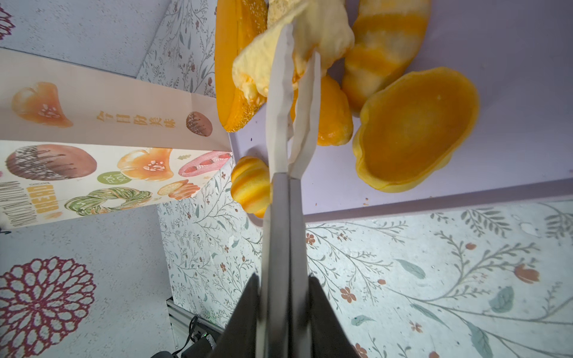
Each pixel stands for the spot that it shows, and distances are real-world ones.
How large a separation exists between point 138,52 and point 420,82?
2.600 ft

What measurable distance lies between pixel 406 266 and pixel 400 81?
0.526 ft

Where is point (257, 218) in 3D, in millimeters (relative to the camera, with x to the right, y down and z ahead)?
(-44, 67, 322)

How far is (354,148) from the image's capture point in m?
0.158

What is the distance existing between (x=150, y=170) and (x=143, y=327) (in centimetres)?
60.5

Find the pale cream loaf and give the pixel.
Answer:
(325, 33)

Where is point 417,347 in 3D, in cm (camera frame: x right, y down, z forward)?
(13.1, 15.9, 19.7)

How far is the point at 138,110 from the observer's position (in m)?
0.277

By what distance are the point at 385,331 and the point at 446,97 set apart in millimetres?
223

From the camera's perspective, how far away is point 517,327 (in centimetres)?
15.1

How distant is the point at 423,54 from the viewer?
17.0cm

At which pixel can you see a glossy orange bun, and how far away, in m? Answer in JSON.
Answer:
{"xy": [325, 114], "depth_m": 0.175}

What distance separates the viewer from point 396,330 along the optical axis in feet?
0.682

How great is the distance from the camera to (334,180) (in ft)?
0.766

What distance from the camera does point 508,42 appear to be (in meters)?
0.139

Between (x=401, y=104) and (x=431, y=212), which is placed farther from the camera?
(x=431, y=212)

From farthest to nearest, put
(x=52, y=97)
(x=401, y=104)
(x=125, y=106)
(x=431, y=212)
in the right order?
(x=125, y=106) > (x=52, y=97) > (x=431, y=212) > (x=401, y=104)

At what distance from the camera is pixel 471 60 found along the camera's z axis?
0.152m

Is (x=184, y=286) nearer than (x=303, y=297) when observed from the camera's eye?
No

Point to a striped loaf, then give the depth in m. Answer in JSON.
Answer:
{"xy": [384, 46], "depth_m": 0.157}
